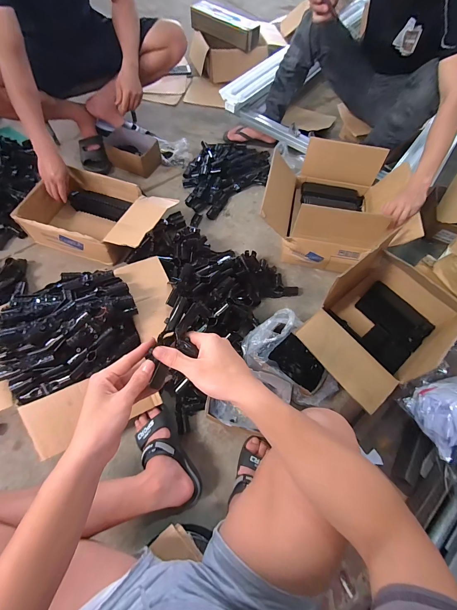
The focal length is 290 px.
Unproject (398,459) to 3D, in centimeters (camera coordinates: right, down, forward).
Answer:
(44.7, 40.6, 75.9)

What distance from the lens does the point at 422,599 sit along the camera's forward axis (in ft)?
0.824

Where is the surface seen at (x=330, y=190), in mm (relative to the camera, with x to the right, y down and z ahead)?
(383, -429, 1081)

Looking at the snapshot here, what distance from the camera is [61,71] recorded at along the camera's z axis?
1.038 m

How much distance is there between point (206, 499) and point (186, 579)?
260 mm

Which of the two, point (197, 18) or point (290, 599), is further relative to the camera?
point (197, 18)

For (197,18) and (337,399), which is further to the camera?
(197,18)

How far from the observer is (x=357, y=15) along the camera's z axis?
58.16 inches

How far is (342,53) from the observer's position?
40.59 inches

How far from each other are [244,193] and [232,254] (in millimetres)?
351

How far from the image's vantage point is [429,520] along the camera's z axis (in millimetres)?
682

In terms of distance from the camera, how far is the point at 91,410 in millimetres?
342

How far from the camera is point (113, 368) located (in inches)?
15.02

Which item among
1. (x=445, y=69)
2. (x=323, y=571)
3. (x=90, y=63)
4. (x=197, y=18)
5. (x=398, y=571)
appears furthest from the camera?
(x=197, y=18)

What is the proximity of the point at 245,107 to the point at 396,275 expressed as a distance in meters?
0.913

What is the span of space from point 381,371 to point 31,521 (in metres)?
0.731

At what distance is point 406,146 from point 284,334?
908mm

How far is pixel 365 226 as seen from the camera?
0.867 metres

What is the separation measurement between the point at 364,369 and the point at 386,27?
106.1 centimetres

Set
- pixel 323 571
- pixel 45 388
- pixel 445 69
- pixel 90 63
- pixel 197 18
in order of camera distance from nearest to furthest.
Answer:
pixel 323 571, pixel 45 388, pixel 445 69, pixel 90 63, pixel 197 18

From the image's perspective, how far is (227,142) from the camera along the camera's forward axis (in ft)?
4.319

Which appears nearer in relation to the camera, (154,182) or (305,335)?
(305,335)

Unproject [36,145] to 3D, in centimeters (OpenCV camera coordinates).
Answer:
(-61.3, -50.7, 91.8)
